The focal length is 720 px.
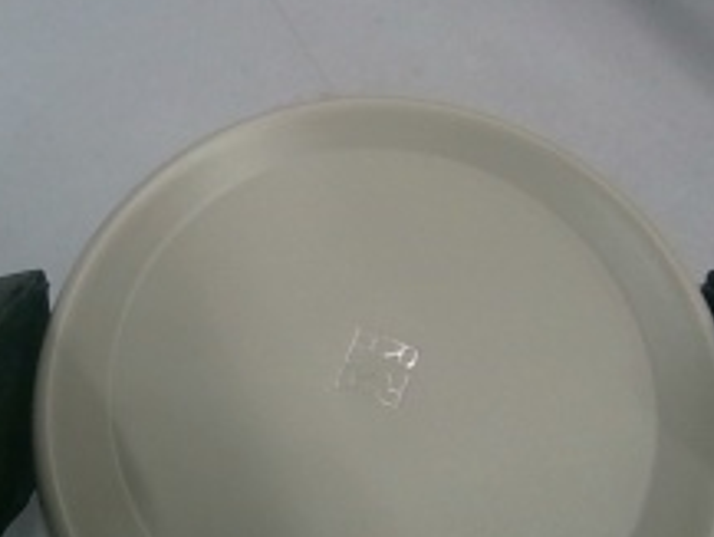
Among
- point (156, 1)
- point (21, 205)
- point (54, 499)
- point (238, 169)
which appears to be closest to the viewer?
point (54, 499)

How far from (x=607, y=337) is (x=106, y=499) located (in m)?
0.054

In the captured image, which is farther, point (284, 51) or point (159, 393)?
point (284, 51)

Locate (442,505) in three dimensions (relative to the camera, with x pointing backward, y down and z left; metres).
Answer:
(-0.069, 0.023, -0.008)

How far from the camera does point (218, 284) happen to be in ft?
0.261

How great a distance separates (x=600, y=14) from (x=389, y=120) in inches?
2.50

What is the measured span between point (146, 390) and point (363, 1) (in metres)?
0.095

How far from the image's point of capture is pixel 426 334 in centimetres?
7.9

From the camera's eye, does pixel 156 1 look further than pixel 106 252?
Yes

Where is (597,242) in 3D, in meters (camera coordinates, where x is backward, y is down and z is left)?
(-0.084, -0.003, -0.027)

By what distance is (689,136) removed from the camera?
12.6 centimetres

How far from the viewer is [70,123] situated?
0.123 m

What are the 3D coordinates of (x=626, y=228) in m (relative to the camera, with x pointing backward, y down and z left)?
(-0.084, -0.005, -0.031)

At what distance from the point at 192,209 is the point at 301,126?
2.3 centimetres

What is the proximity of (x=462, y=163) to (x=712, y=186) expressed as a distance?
0.164 feet

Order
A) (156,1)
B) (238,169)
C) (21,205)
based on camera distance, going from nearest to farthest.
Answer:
(238,169), (21,205), (156,1)

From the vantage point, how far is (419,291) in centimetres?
8.4

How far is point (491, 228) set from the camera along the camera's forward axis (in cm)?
8.4

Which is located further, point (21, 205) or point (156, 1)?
point (156, 1)

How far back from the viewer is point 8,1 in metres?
0.137

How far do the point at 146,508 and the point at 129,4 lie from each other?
10.6 cm

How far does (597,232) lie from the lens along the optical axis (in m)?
0.084

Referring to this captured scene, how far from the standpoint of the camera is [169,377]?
7.4 centimetres
